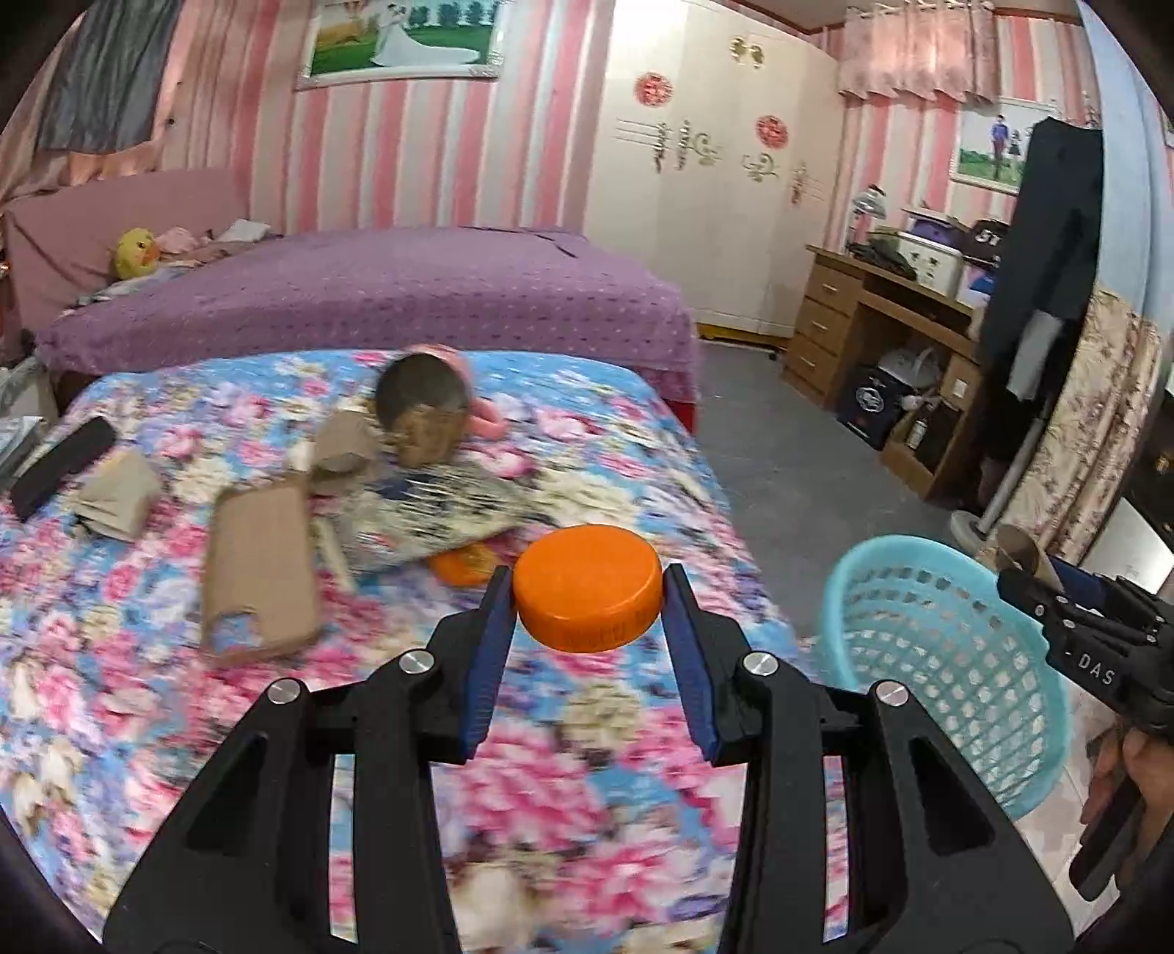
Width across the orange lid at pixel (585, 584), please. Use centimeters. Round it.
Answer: 4
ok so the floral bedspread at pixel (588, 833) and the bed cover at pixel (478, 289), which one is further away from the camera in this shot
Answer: bed cover
